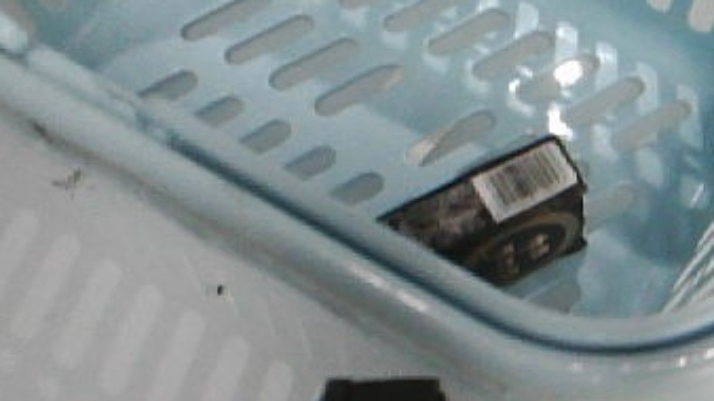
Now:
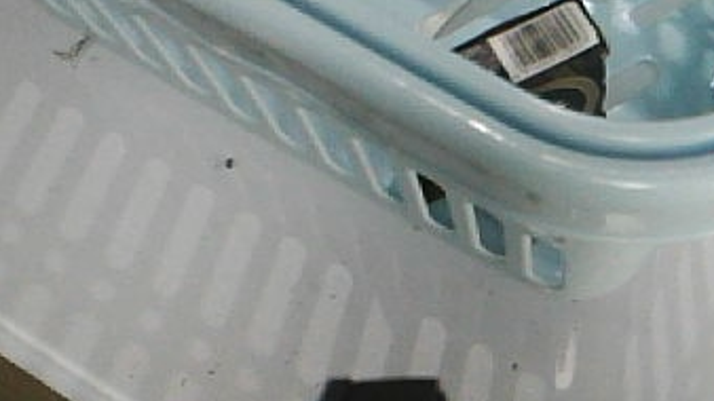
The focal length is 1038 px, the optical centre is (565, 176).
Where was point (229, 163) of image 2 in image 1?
[220, 289]
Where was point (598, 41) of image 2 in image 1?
[577, 180]
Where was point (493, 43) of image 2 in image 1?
[476, 183]
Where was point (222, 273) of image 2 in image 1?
[212, 400]
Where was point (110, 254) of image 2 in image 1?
[104, 382]
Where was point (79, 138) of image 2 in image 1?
[76, 265]
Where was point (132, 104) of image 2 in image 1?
[128, 231]
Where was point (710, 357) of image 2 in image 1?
out of view
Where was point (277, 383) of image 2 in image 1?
out of view
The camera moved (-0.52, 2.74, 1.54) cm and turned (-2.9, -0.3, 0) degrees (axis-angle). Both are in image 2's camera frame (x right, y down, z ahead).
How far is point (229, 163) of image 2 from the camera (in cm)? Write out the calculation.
Match in image 1: (220, 289)
Lens distortion: small
Corrected for the turn = (220, 289) rotated by (2.9, 0.3, 0) degrees = (227, 236)
Parallax in y = 236 − 163 = 73 px
Pixels from centre = 236 − 176 = 60 px
Depth = (focal length × move down − pixels from centre × move ahead) ÷ parallax = (1038 × 2.74 − 60 × 1.54) ÷ 73 = (2844.12 − 92.4) ÷ 73 = 2751.72 ÷ 73 = 37.7 cm
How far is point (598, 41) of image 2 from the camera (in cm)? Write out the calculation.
Match in image 1: (577, 180)
Lens distortion: small
Corrected for the turn = (577, 180) rotated by (2.9, 0.3, 0) degrees = (582, 127)
Parallax in y = 127 − 41 = 86 px
Pixels from centre = 127 − 176 = -49 px
Depth = (focal length × move down − pixels from centre × move ahead) ÷ parallax = (1038 × 2.74 − (-49) × 1.54) ÷ 86 = (2844.12 − (-75.46)) ÷ 86 = 2919.58 ÷ 86 = 33.9 cm
